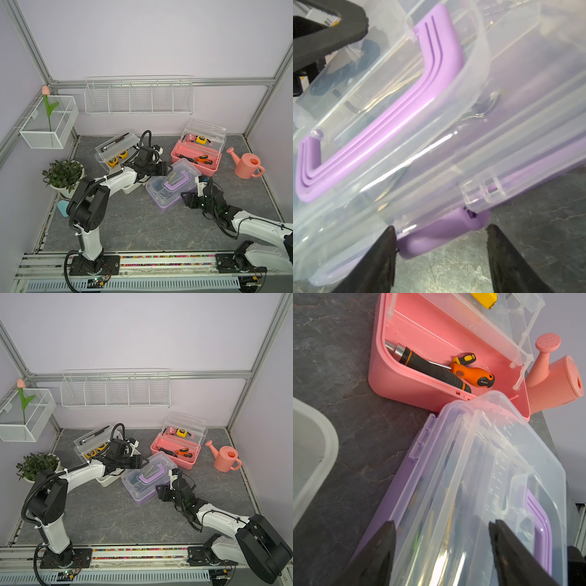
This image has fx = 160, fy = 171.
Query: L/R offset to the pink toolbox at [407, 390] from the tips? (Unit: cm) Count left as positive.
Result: +3.6
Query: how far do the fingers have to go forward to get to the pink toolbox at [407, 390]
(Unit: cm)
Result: 12.5
